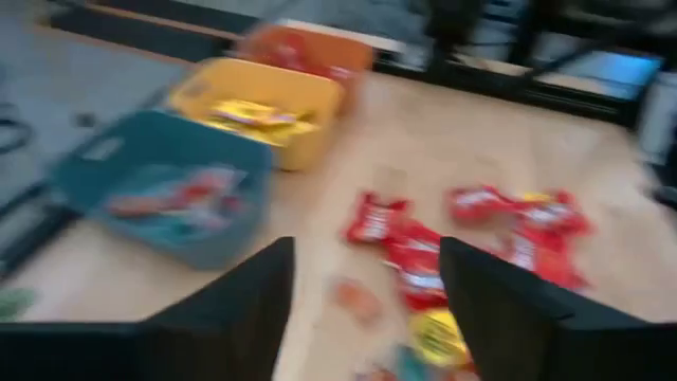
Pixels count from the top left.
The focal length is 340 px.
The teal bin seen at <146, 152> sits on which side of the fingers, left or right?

Pretty sure it's left.

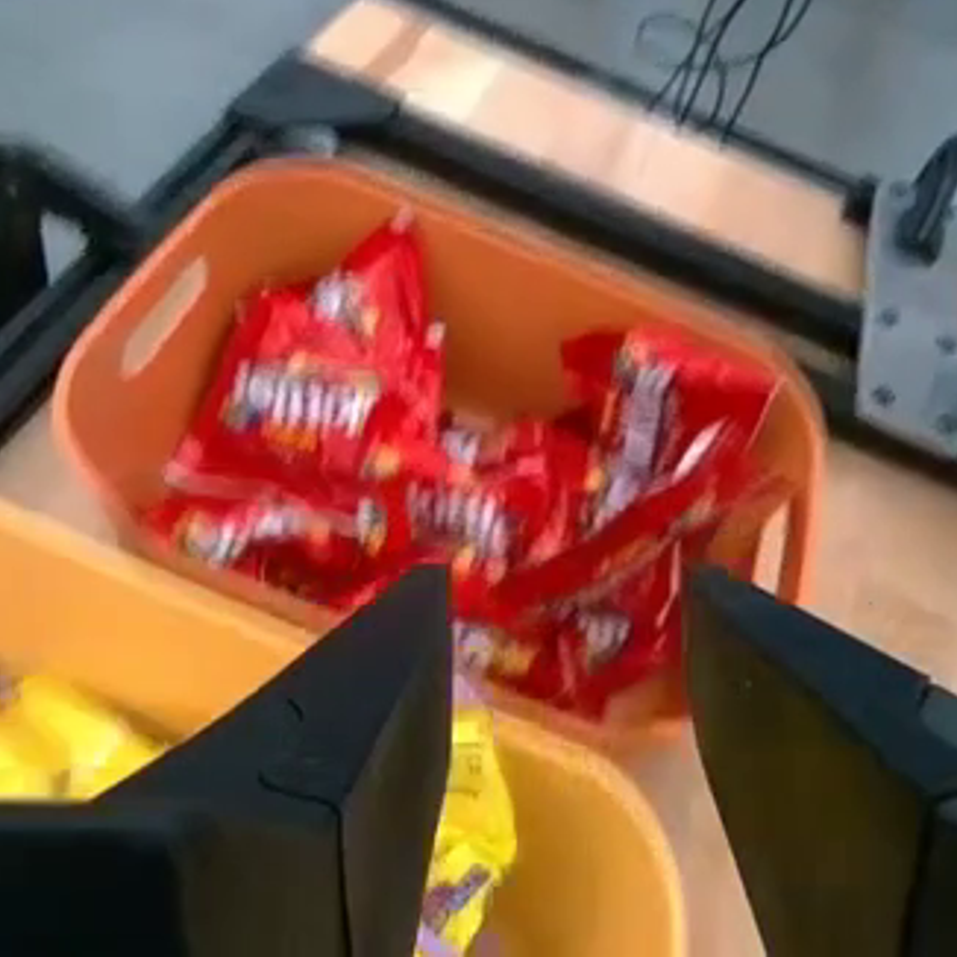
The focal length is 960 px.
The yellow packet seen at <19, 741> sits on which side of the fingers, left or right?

Pretty sure it's left.

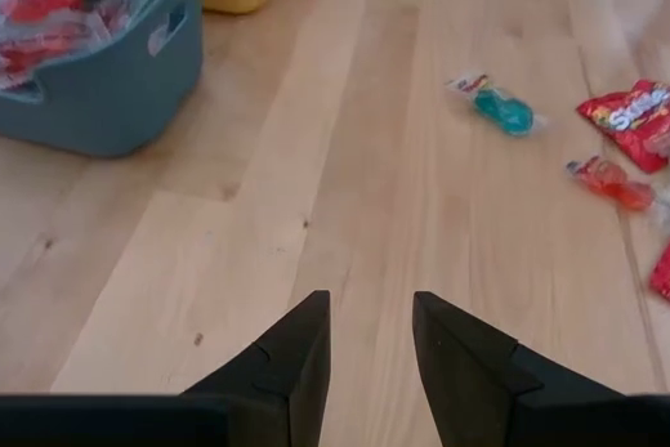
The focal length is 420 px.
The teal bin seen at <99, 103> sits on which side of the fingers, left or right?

Pretty sure it's left.

